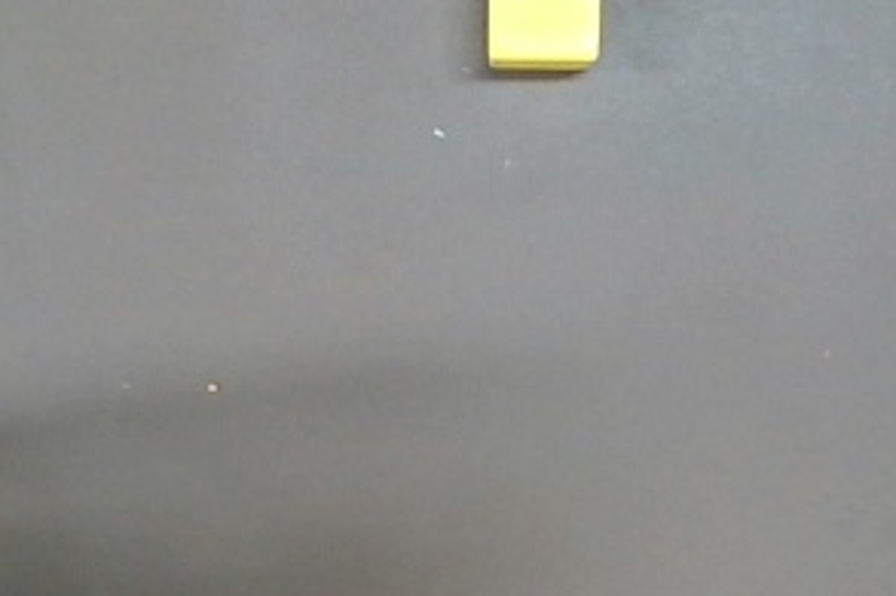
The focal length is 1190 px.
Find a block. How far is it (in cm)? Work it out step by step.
Pixel: (545, 7)
Opposite edges: (484, 9), (600, 9)
Size in the image = 600 − 484 = 116 px
Real size ≈ 5.2 cm
Depth = focal length × real size / size in the image = 1190 × 5.2 / 116 = 53.3 cm
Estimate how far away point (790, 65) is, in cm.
57.2
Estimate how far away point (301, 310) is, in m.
0.598
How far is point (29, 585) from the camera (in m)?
0.629
